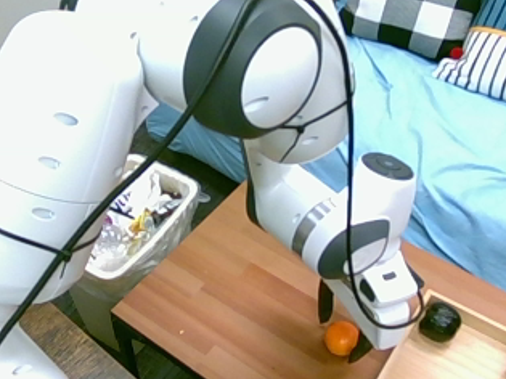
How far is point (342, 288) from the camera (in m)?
0.94
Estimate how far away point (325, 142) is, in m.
0.59
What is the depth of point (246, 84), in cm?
40.7
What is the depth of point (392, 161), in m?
0.80
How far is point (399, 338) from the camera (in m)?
0.87
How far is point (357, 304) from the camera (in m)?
0.91
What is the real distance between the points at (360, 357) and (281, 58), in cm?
66.9
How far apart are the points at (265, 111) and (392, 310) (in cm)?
51.1
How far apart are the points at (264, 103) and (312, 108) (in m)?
0.15
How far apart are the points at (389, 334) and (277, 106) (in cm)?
53.4
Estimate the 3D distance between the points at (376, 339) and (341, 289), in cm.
9.7
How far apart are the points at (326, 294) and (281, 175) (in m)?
0.28
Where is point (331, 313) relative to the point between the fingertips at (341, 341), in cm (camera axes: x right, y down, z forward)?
-1.2, -4.0, 1.7
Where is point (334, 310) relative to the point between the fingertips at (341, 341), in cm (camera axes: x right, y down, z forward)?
-0.7, -4.6, 1.5
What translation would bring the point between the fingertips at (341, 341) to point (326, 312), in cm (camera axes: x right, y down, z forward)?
-2.1, -4.4, 0.9
